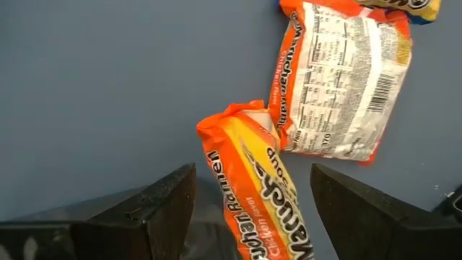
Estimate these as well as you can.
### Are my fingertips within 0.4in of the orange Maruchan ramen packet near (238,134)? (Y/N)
N

